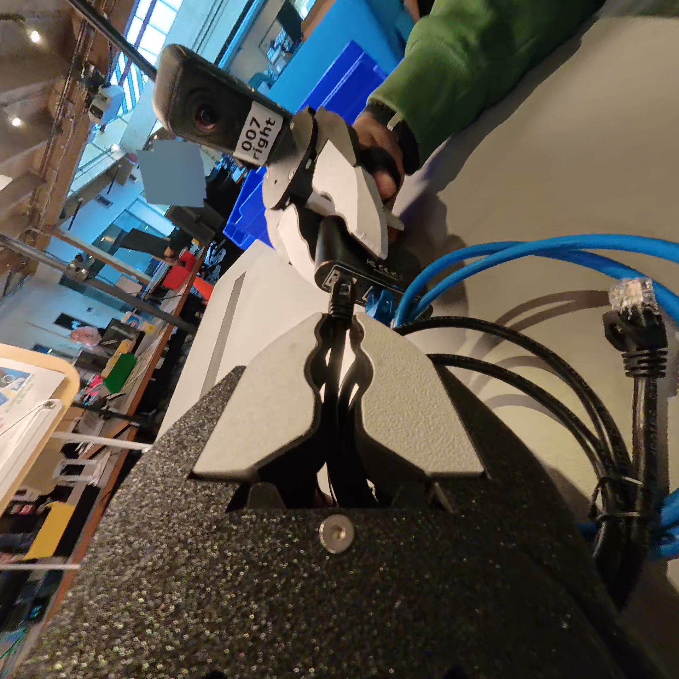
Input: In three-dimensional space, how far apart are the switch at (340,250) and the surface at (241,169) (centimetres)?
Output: About 364.2 centimetres
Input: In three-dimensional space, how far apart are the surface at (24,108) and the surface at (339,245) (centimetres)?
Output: About 705.1 centimetres
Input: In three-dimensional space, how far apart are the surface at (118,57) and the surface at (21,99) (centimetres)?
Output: About 162.6 centimetres
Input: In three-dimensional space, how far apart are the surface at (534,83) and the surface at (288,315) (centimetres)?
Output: About 33.6 centimetres
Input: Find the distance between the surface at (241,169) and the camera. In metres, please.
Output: About 3.124 metres
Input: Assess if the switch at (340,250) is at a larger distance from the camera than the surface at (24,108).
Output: No
